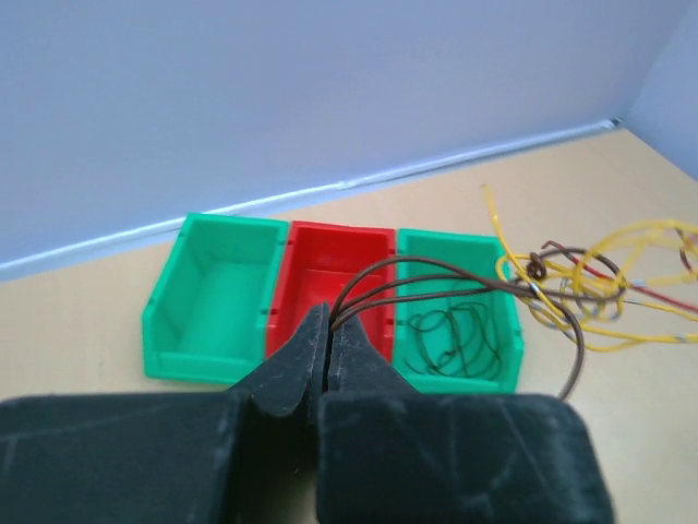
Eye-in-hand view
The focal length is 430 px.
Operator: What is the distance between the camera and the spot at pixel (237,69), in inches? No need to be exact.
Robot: Approx. 18 inches.
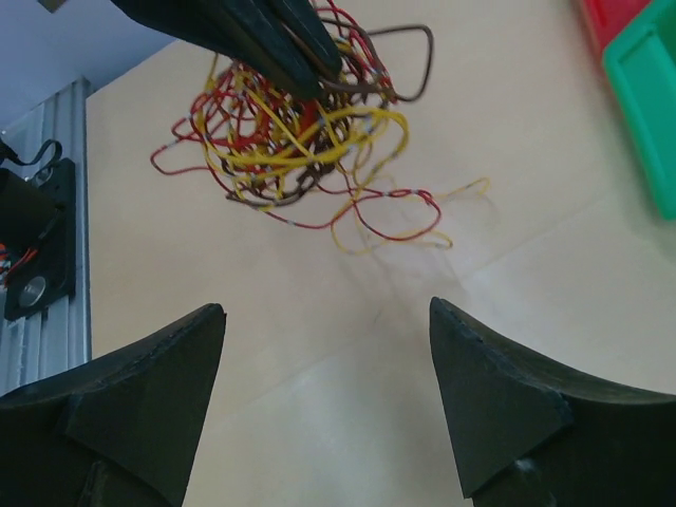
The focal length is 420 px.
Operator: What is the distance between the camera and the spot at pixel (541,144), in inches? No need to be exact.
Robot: Approx. 11 inches.
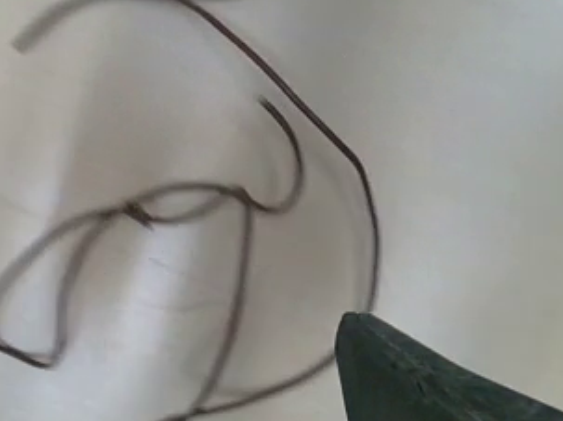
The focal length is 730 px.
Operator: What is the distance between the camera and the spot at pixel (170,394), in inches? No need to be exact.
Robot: Approx. 8 inches.
